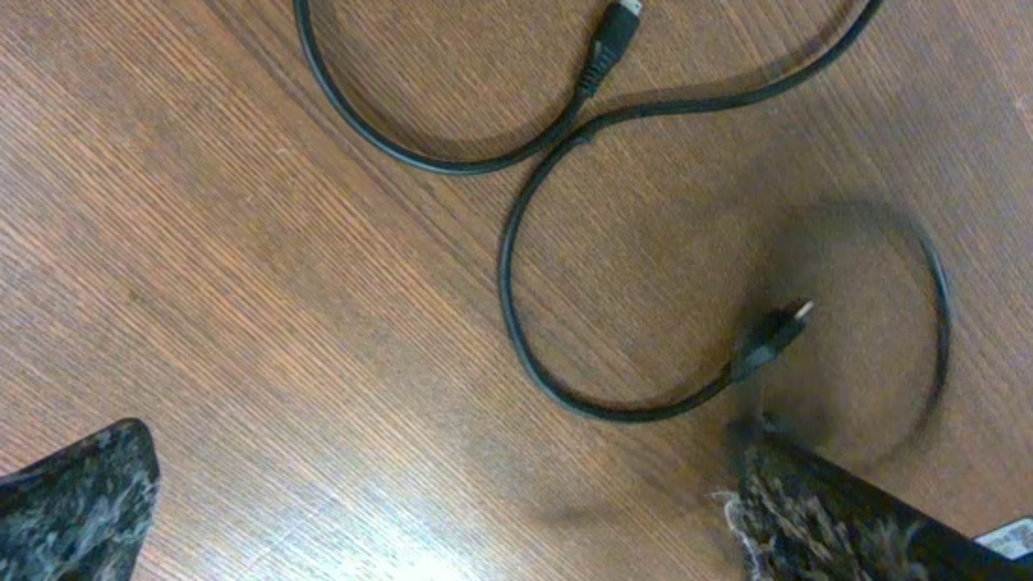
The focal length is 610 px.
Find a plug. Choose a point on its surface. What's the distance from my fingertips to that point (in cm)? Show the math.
Where the fingertips would meet: at (455, 460), depth: about 9.5 cm
Plug: at (784, 324), depth: about 30.4 cm
Ahead = object depth - fingertip depth = 30.4 - 9.5 = 20.9 cm
Right of the fingertips: about 16.2 cm
Down from the fingertips: about 0.6 cm
Distance = sqrt(ahead^2 + right^2 + down^2) = sqrt(20.9^2 + 16.2^2 + 0.6^2) = 26.5 cm
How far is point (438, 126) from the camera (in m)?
0.251
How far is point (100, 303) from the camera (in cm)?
23.0
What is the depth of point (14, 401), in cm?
22.8
